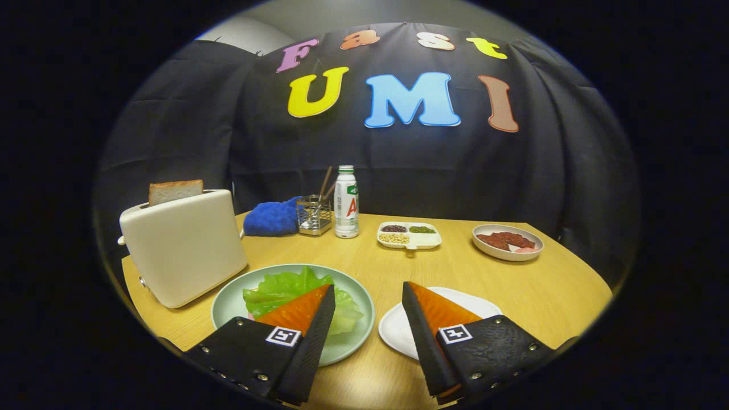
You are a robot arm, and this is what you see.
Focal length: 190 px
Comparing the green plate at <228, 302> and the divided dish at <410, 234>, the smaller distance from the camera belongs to the green plate.
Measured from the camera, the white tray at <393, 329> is 7 inches away.
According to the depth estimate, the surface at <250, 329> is 2 inches from the camera.
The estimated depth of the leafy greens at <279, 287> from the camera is 8 inches.
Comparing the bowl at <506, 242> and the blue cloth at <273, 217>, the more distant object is the blue cloth.
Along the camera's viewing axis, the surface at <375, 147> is 25 inches out.
